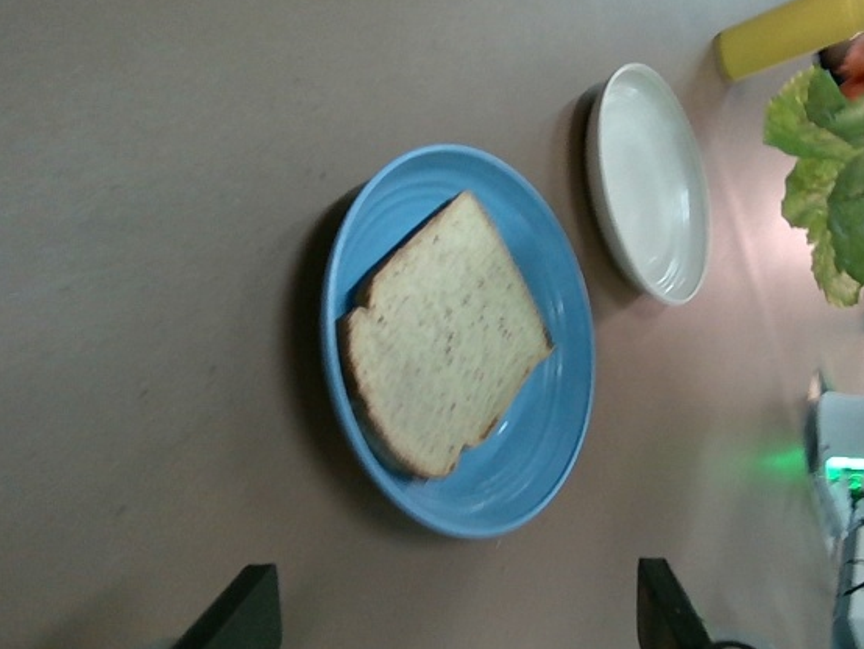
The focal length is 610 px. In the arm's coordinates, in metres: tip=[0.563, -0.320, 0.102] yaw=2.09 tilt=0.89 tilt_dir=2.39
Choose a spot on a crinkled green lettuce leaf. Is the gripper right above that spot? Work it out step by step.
Crinkled green lettuce leaf: at (839, 175)
Spot straight below the gripper: (261, 534)
Error right in the image ≈ 0.372 m
Error up in the image ≈ 0.224 m
Image right, in the arm's axes = (cos(yaw), sin(yaw)) = (cos(2.09), sin(2.09)) = (-0.496, 0.868)
Image up, in the arm's axes = (-sin(yaw), cos(yaw)) = (-0.868, -0.496)
Move = error right × image right + error up × image up = 0.372 × (-0.496, 0.868) + 0.224 × (-0.868, -0.496) = (-0.379, 0.212) m
Target = tip + move = (0.563, -0.320) + (-0.379, 0.212) = (0.184, -0.108) m
Distance to move = √((-0.379)² + 0.212²) = 0.434 m
Lined up (within 0.02 m)? 0.434 ≥ 0.02, so no
